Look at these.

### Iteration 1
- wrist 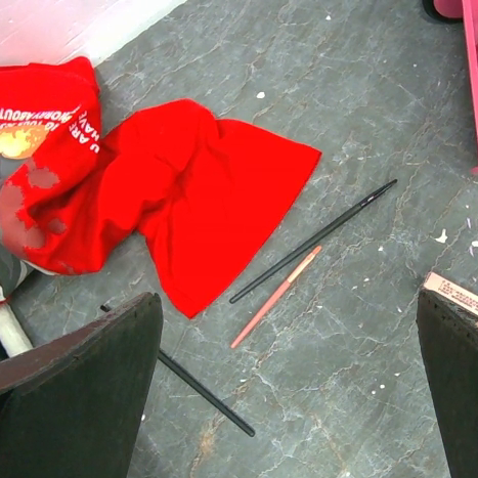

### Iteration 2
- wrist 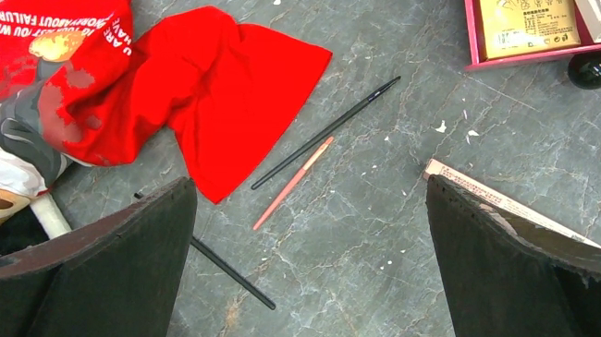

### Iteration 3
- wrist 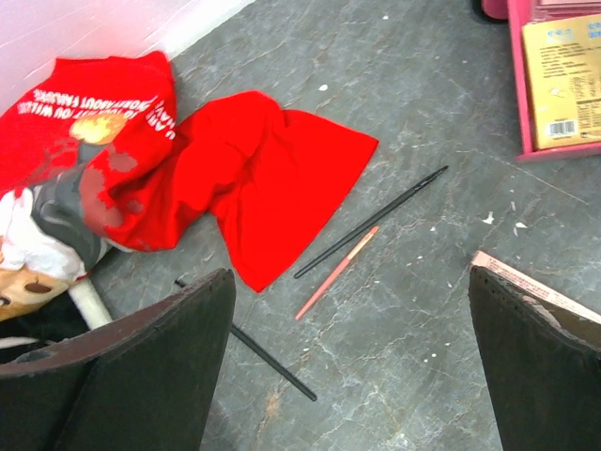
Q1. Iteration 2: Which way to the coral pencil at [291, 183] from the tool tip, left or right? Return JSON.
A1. {"answer": "left"}

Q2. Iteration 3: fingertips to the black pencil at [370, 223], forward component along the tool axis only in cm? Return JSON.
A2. {"answer_cm": 14.4}

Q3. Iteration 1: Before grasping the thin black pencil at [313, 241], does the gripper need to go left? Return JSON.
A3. {"answer": false}

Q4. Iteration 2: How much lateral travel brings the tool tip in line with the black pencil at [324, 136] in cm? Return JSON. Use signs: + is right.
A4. {"right_cm": 1.2}

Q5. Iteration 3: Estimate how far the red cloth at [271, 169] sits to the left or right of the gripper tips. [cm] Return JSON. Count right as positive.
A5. {"right_cm": -7.5}

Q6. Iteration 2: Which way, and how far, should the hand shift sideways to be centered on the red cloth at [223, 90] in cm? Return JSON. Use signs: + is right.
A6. {"right_cm": -8.3}

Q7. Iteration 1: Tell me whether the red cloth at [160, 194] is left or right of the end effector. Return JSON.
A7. {"answer": "left"}

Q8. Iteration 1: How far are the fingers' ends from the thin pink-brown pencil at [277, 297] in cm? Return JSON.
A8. {"answer_cm": 19.5}

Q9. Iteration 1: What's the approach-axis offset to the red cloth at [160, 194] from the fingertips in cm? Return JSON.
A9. {"answer_cm": 17.0}

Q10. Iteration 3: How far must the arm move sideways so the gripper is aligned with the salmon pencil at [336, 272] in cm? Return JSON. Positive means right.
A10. {"right_cm": -1.3}

